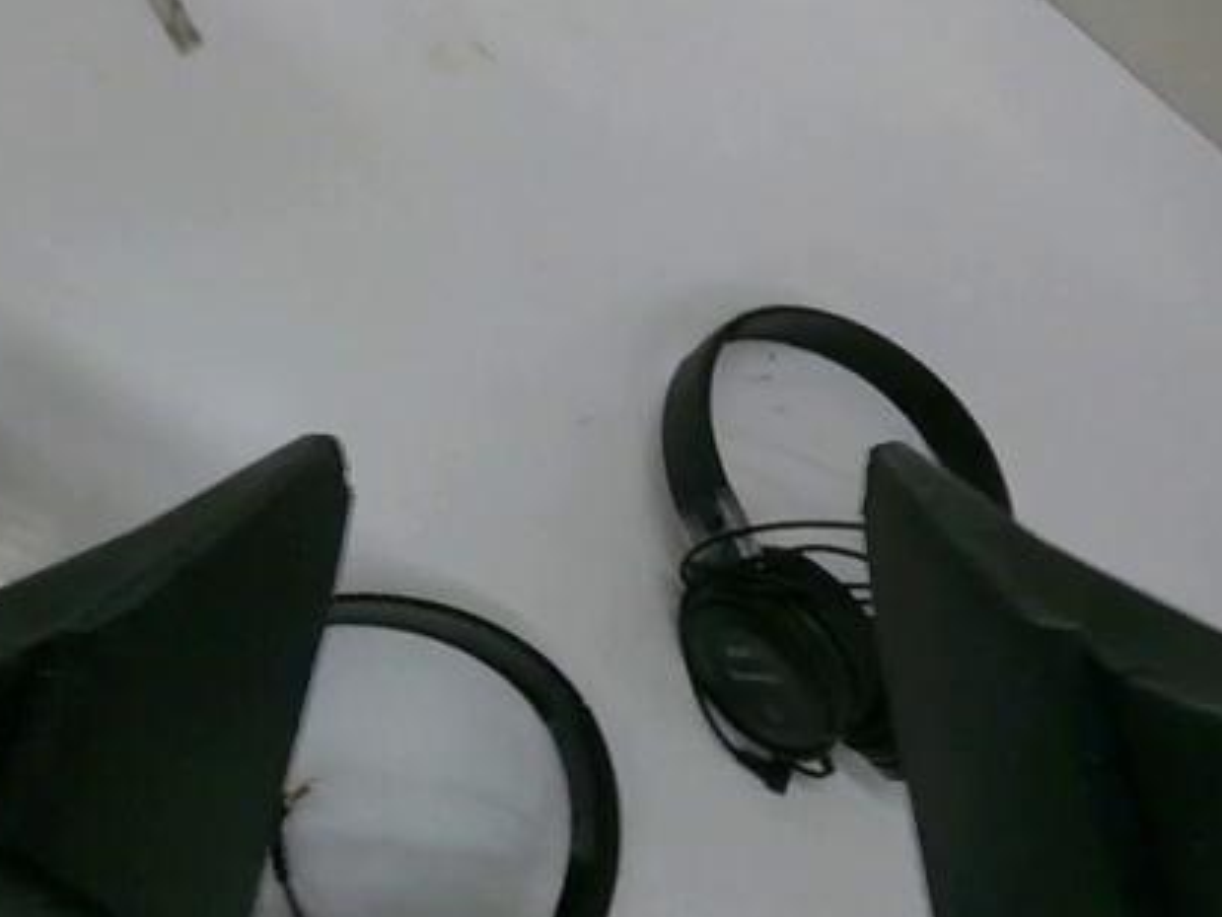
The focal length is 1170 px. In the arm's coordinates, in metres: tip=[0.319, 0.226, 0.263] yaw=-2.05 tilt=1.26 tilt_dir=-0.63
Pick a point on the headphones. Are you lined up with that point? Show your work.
Headphones: pixel (779, 649)
Where the gripper would land if lowered straight down: (295, 634)
Error right in the picture ≈ 0.147 m
Error up in the picture ≈ -0.004 m
Picture right, in the arm's axes = (cos(yaw), sin(yaw)) = (cos(-2.05), sin(-2.05)) = (-0.461, -0.887)
Picture up, in the arm's axes = (-sin(yaw), cos(yaw)) = (0.887, -0.461)
Move = error right · picture right + error up · picture up = 0.147 · (-0.461, -0.887) + (-0.004) · (0.887, -0.461) = (-0.071, -0.129) m
Target = tip + move = (0.319, 0.226) + (-0.071, -0.129) = (0.248, 0.097) m
Distance to move = √((-0.071)² + (-0.129)²) = 0.147 m
Lined up (within 0.02 m)? 0.147 ≥ 0.02, so no
